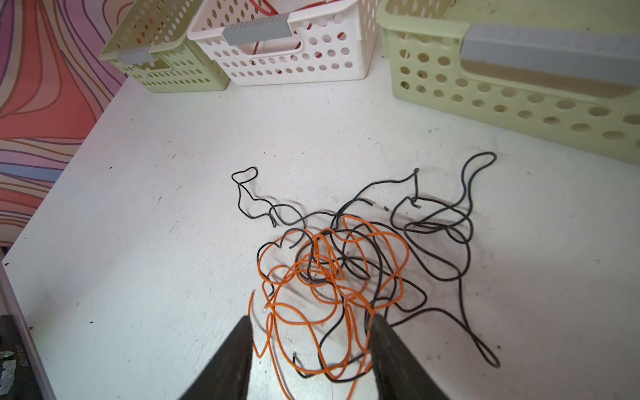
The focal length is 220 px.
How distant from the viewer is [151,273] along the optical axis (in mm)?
268

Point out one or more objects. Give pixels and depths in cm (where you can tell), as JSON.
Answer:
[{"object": "black cable", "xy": [464, 263]}, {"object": "scuffed white table", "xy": [138, 225], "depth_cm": 30.8}, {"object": "bright orange cable", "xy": [322, 274]}]

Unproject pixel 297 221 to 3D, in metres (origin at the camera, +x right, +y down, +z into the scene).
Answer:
(-0.009, 0.021, 0.215)

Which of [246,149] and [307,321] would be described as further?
[246,149]

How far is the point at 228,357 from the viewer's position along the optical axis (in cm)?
7.1

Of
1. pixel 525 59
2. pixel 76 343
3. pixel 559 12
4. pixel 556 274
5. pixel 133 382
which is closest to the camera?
pixel 525 59

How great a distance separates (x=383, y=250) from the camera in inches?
7.19

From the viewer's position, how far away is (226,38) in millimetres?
237

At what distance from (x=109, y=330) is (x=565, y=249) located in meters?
0.429

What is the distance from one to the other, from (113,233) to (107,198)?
7.4 centimetres

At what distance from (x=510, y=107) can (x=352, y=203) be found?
0.428 feet

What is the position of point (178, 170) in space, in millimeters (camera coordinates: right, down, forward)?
(-181, -38, 317)

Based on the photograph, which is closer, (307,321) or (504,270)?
(504,270)

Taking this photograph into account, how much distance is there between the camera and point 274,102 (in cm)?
29.2

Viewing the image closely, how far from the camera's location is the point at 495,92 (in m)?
0.156

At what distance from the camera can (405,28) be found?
5.73 inches

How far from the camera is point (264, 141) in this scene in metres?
0.274

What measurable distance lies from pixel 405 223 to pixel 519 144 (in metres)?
0.102
